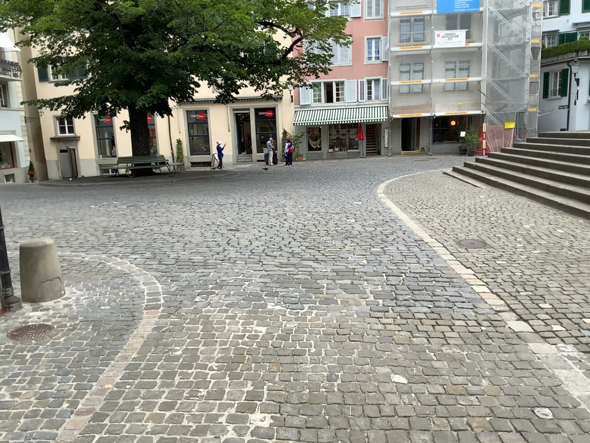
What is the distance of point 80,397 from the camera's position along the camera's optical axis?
8.42ft

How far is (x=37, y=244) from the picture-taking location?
3.89 m

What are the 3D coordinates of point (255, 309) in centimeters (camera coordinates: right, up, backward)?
(-27, -69, -385)

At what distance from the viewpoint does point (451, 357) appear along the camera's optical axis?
3041 mm

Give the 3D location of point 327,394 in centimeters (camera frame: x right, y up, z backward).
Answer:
(20, -92, -262)

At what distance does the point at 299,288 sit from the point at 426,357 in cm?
155

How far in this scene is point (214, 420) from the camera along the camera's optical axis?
2377 millimetres

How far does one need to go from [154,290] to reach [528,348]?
2922 mm

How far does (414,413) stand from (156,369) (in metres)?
1.48

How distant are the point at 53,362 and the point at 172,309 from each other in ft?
3.39

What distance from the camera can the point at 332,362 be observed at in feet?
9.78

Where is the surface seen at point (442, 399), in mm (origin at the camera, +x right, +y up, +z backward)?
(796, -926, -2557)

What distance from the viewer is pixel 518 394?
2600 mm

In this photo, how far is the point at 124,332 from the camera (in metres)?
3.39

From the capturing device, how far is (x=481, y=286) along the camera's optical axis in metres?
4.40

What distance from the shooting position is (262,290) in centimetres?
429

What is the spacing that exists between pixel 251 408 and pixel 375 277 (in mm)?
2507
